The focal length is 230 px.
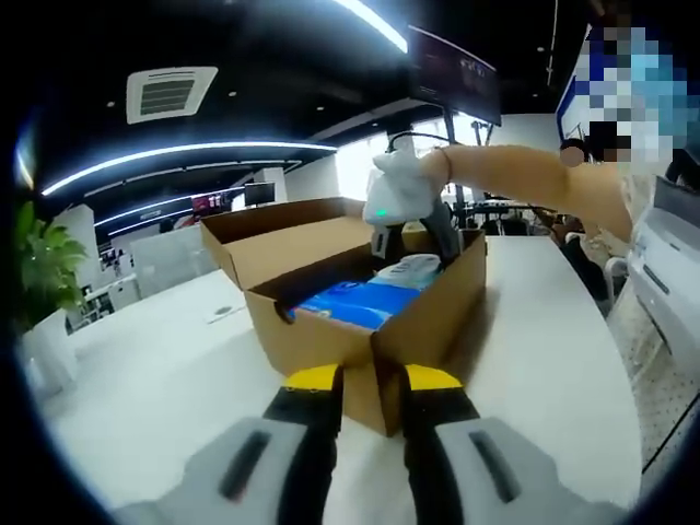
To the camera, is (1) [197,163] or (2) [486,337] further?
(1) [197,163]

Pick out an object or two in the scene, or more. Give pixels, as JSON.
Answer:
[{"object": "white desk", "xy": [153, 383]}]

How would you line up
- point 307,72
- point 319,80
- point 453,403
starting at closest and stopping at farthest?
point 453,403 → point 307,72 → point 319,80

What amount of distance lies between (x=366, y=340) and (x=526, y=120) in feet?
16.036

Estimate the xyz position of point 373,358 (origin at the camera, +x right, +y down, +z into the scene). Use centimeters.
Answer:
(0.3, 4.4, 10.5)

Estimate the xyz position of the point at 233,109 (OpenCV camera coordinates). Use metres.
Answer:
(-1.920, -2.252, 2.318)

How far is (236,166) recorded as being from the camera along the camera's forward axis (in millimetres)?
4693

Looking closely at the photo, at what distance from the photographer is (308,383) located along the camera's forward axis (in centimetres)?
9.3

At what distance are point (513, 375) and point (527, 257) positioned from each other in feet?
1.305

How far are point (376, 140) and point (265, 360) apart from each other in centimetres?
532.9

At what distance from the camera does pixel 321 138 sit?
14.671 feet

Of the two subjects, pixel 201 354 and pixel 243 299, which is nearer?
pixel 201 354

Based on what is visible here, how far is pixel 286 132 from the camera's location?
12.722 feet

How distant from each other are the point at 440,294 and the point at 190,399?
0.862 ft

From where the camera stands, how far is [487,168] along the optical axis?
23.8 cm

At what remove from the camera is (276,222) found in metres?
0.366

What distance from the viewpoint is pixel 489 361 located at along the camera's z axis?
0.180m

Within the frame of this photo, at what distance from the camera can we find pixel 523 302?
0.267 m
